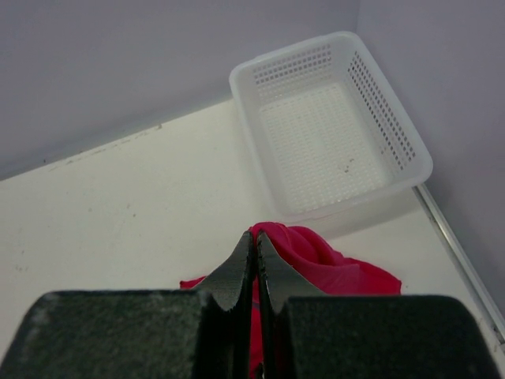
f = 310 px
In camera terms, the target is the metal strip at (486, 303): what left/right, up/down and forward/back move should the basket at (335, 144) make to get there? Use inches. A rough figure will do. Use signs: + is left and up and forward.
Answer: [-8, -11, -5]
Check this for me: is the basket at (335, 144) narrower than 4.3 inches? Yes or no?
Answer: No
